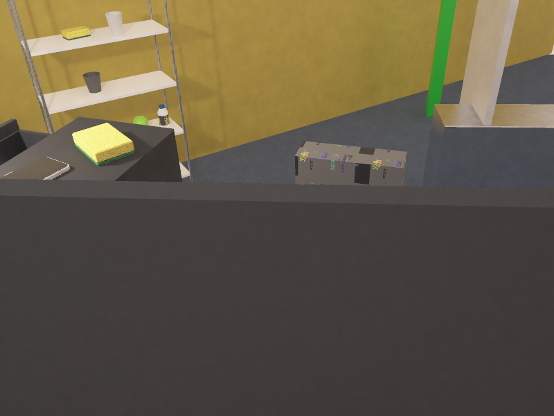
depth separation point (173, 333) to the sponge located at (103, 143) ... 49.3 cm
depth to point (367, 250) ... 30.5 cm
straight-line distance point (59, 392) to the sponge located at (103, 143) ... 52.6 cm
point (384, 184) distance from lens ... 82.8 cm
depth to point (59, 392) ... 41.8 cm
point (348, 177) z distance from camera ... 84.1 cm
